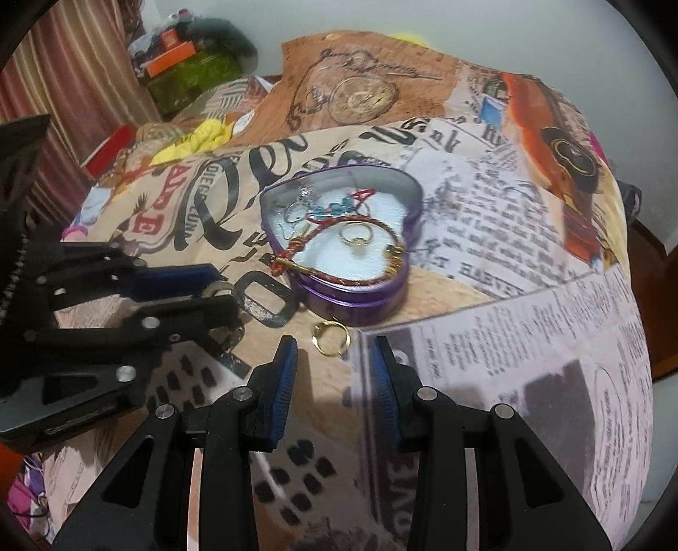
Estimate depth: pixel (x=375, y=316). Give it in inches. about 5.3 in
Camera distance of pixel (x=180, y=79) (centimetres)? about 92.3 cm
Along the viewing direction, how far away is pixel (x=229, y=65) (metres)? about 1.104 m
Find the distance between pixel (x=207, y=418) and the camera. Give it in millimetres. about 67 mm
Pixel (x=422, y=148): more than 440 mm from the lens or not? nope
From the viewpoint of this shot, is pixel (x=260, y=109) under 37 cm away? nope
